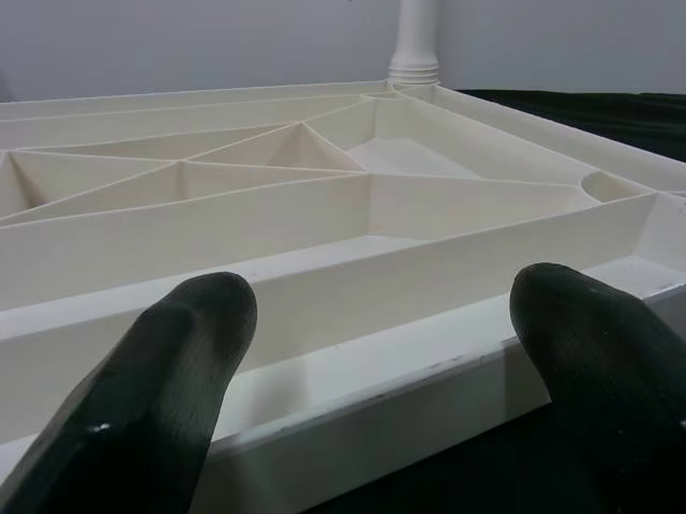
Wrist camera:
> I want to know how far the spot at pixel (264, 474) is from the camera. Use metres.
0.089
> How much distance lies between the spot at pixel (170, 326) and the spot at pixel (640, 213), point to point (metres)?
0.195
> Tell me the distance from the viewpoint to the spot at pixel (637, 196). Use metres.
0.183
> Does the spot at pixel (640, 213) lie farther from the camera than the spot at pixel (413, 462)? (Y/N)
Y
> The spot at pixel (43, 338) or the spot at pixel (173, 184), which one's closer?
spot at pixel (43, 338)
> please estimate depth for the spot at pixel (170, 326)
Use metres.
0.069
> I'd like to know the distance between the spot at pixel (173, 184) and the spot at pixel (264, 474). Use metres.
0.156
